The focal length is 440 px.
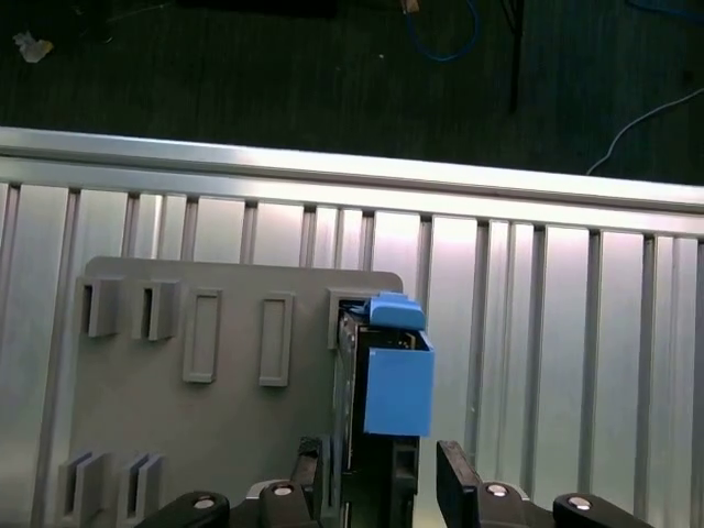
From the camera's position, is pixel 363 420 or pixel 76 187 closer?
pixel 363 420

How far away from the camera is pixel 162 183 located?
29.1 centimetres

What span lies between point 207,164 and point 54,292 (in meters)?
0.131

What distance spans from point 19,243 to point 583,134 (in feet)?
4.176

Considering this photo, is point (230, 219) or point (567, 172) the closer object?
point (230, 219)

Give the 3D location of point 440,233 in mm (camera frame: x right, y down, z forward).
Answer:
(60, -24, 299)

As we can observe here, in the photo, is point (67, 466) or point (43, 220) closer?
point (67, 466)

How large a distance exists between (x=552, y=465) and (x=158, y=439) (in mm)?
262

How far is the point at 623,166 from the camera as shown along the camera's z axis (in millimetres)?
1168

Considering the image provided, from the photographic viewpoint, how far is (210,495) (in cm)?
9.9

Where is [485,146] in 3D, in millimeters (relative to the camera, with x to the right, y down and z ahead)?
(352, -324, 1148)

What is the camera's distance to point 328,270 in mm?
286

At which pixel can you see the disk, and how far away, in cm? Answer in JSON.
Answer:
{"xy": [385, 397], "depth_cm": 13.2}

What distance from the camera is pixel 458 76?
1.161 m

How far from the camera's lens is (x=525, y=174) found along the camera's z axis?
302 mm

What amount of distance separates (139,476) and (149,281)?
0.115 m

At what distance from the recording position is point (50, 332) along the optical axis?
28.3 cm

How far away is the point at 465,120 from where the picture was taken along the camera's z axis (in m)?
1.151
